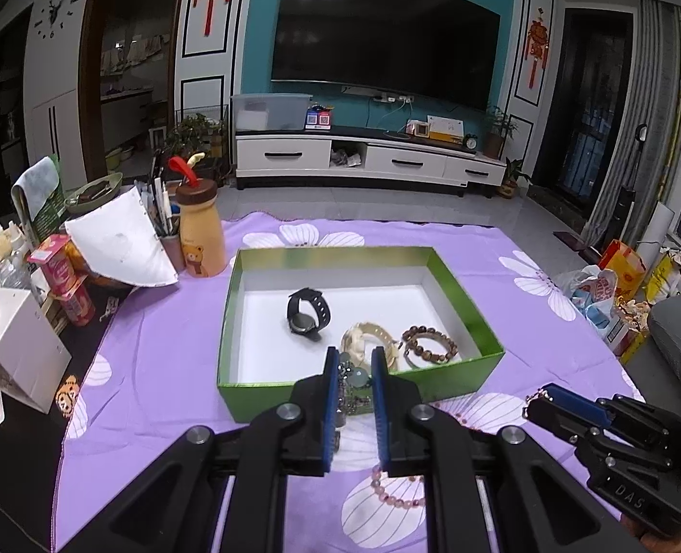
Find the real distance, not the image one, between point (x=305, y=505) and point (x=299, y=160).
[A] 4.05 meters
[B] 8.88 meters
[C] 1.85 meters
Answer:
C
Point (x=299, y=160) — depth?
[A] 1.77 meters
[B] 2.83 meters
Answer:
A
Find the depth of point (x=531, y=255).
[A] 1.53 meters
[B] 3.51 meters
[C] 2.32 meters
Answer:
A
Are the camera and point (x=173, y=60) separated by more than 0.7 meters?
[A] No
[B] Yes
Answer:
B
